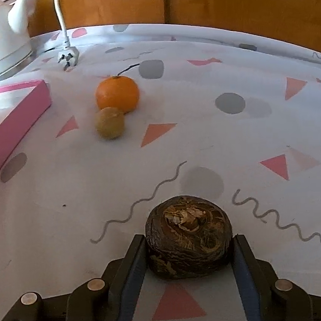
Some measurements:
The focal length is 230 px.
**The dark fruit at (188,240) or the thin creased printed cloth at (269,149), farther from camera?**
The thin creased printed cloth is the more distant one.

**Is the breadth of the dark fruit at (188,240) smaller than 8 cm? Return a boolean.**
True

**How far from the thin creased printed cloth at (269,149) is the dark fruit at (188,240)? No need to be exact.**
11 cm

